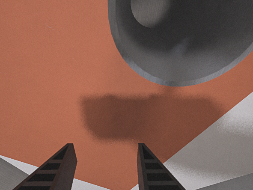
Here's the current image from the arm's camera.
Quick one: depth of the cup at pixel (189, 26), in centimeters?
11.7 centimeters
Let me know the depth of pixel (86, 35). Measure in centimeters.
15.4 centimeters
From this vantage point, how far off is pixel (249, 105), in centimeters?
20.5 centimeters
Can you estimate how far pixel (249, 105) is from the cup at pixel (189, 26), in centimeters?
15.5 centimeters
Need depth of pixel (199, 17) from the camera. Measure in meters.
0.110 meters
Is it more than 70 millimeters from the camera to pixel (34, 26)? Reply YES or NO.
YES
